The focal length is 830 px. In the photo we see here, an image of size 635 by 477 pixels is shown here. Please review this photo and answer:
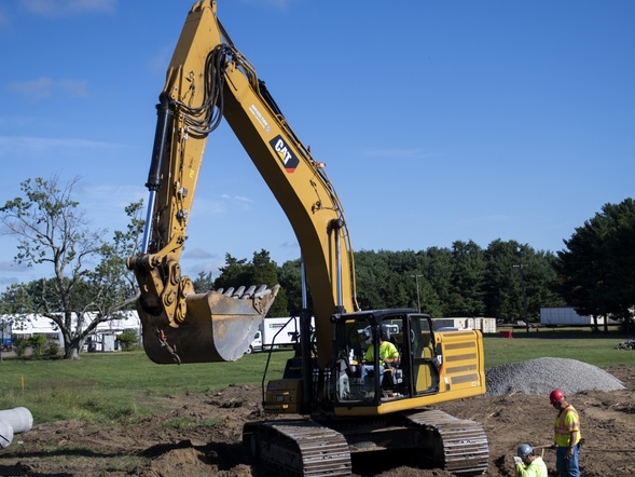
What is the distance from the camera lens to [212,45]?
13342 mm

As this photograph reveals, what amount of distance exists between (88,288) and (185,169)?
4828 centimetres

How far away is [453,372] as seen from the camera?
1294 centimetres

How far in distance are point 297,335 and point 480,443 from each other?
346cm

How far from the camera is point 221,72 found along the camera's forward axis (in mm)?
13242

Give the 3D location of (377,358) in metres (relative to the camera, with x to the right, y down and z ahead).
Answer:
(0.90, 1.79, 12.26)

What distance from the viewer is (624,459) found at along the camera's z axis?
14.9 m

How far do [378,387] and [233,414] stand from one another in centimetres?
1298

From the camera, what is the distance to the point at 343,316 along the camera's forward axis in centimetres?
1263

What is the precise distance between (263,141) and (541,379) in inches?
606

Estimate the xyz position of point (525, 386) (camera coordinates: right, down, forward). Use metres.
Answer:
(6.38, 4.54, 25.03)

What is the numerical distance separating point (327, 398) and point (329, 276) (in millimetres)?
2046

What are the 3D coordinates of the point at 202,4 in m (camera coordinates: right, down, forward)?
(-1.82, -3.69, 13.45)

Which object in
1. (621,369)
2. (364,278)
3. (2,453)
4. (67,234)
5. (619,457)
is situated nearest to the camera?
(619,457)

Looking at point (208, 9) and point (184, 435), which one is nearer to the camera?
point (208, 9)

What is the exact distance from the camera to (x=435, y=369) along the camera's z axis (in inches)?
499

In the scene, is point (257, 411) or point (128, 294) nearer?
point (257, 411)

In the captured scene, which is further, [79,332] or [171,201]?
[79,332]

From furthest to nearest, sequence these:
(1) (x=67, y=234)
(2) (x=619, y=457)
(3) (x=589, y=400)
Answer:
(1) (x=67, y=234)
(3) (x=589, y=400)
(2) (x=619, y=457)

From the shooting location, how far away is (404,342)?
41.1ft

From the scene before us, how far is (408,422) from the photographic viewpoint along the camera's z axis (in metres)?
13.5

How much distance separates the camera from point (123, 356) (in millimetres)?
63446

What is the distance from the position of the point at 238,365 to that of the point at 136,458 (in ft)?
99.0
